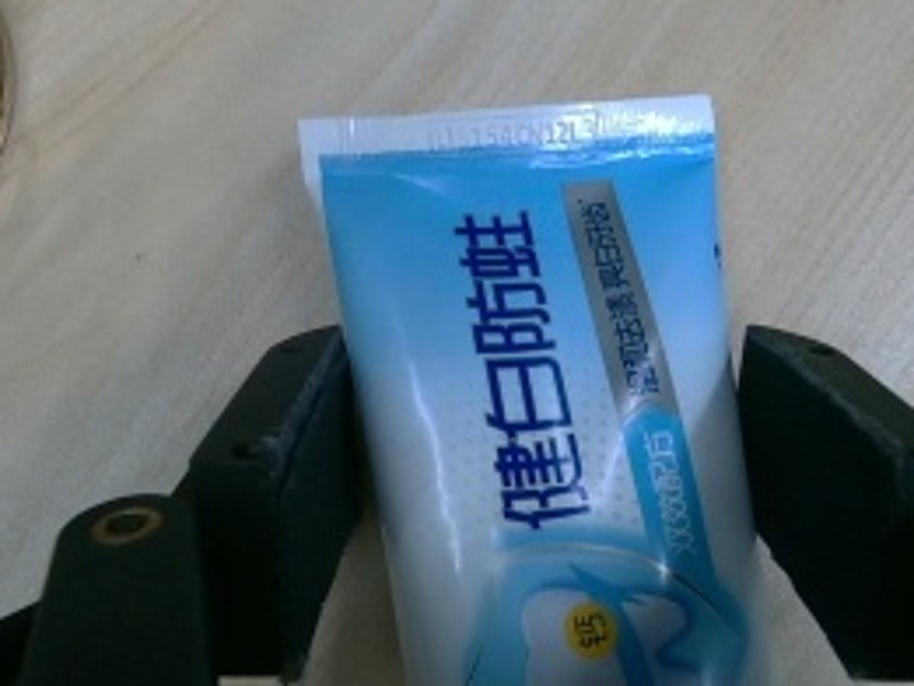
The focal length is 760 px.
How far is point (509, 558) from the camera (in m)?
0.085
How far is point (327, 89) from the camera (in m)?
0.119
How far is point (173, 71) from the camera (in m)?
0.119
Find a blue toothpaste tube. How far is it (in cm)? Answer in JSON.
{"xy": [523, 218], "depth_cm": 10.2}
